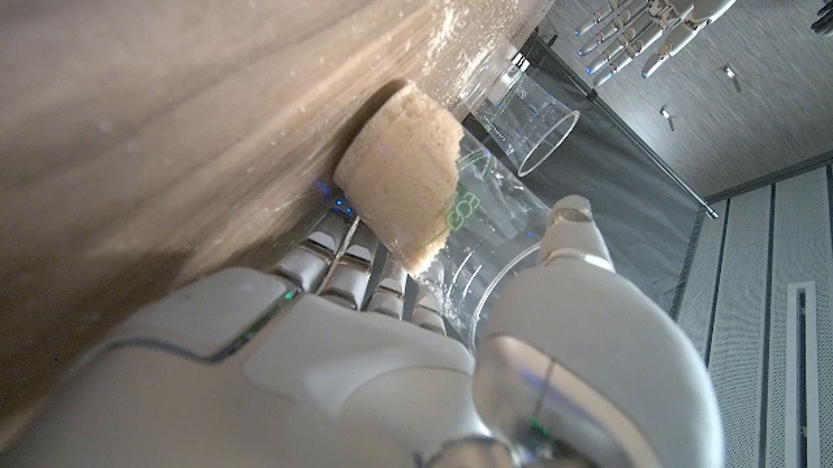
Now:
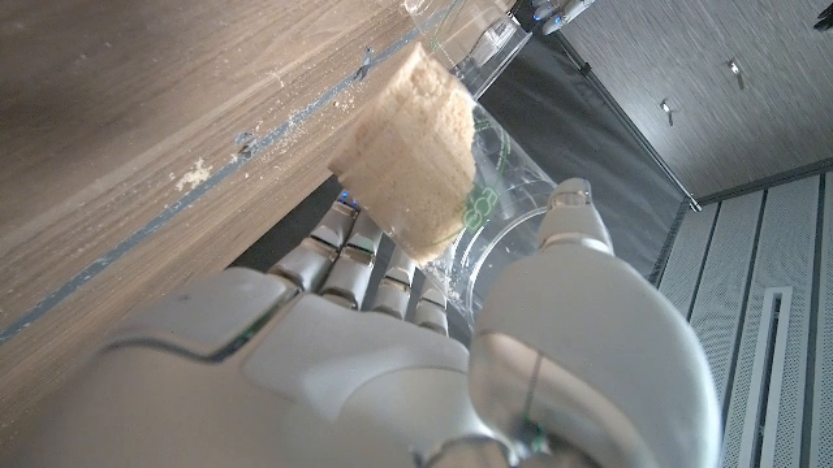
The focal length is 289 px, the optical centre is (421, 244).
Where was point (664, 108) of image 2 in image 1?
[664, 114]
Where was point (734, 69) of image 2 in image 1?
[729, 73]
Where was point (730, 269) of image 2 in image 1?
[749, 266]
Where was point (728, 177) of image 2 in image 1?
[734, 174]
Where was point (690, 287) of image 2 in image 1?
[710, 288]
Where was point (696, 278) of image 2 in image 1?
[715, 278]
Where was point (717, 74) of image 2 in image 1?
[713, 79]
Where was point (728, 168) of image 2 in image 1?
[733, 166]
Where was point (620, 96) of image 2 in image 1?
[619, 106]
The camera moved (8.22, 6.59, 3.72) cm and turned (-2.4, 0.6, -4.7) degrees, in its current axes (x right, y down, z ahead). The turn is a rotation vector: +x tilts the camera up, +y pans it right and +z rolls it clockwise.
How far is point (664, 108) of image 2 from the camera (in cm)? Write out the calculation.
Same point in image 1: (664, 114)
Lens distortion: small, but non-square pixels can throw off triangulation
Estimated depth ≈ 173.8 cm
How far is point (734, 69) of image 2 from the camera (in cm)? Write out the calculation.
Same point in image 1: (729, 73)
Lens distortion: small, but non-square pixels can throw off triangulation
Estimated depth ≈ 147.5 cm
